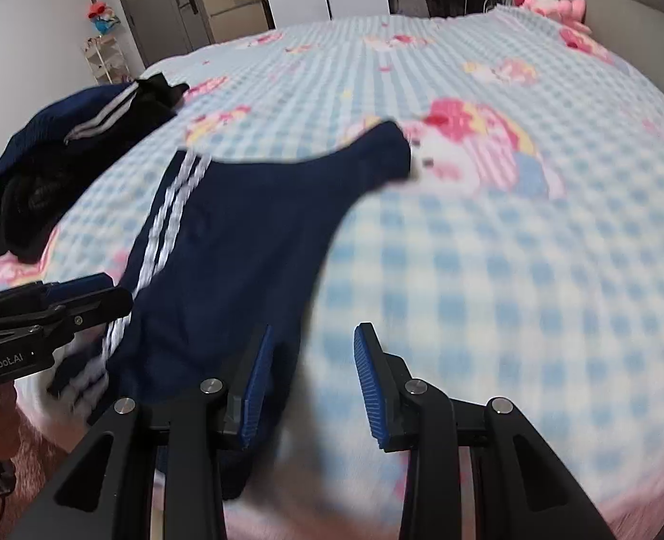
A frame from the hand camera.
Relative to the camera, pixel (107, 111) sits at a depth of 31.0 cm.
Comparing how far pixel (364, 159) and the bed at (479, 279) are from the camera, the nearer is the bed at (479, 279).
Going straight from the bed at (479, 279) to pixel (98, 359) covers 23.2 cm.
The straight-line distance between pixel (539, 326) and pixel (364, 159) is 17.8 cm.
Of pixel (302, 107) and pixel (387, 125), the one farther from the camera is pixel (302, 107).
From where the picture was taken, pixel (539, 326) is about 12.2 cm away.
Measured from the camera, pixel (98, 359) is 13.7 cm away.
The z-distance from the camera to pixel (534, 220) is 16.7 cm.
